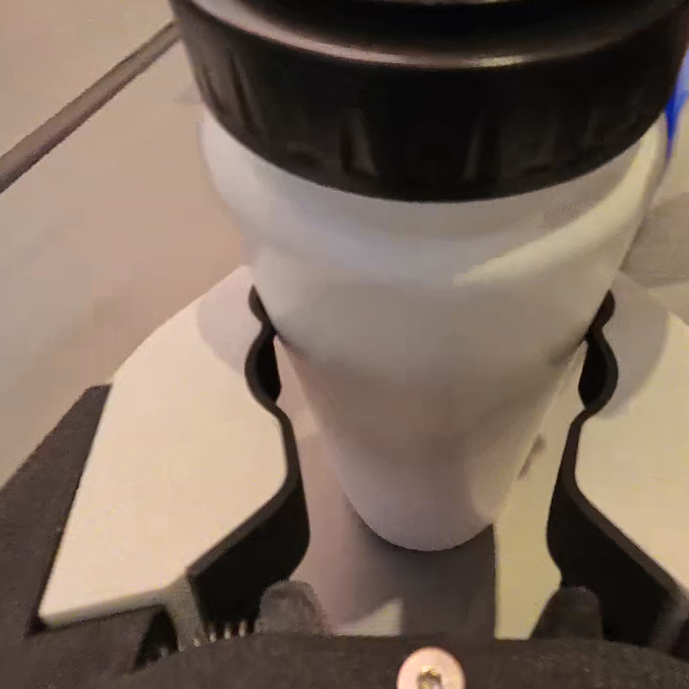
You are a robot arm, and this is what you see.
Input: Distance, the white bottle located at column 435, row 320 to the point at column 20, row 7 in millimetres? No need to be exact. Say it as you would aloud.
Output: Five hundred forty-eight millimetres.
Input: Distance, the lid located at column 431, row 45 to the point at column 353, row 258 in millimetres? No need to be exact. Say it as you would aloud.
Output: Twenty-seven millimetres.
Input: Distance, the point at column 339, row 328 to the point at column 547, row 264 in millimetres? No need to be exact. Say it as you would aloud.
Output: Thirty-two millimetres.
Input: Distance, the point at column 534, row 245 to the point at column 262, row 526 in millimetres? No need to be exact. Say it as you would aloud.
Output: Forty-eight millimetres.
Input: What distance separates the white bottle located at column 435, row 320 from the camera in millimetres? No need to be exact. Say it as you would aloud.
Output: Seventy-three millimetres.
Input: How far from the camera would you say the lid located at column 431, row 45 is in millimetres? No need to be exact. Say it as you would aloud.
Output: Forty-six millimetres.
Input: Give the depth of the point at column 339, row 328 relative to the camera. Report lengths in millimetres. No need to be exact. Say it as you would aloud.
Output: Eighty-two millimetres.
